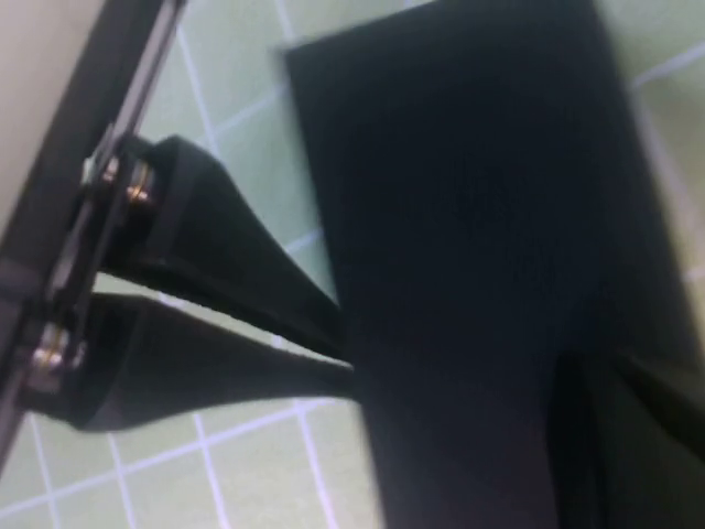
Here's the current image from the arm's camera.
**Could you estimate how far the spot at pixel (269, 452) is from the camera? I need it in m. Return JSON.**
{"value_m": 0.235}

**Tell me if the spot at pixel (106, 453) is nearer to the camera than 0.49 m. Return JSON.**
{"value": true}

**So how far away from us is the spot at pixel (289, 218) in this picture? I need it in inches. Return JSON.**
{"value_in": 9.4}

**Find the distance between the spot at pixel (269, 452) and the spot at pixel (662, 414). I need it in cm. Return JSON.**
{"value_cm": 16.6}

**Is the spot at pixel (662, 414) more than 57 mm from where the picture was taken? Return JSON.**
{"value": true}

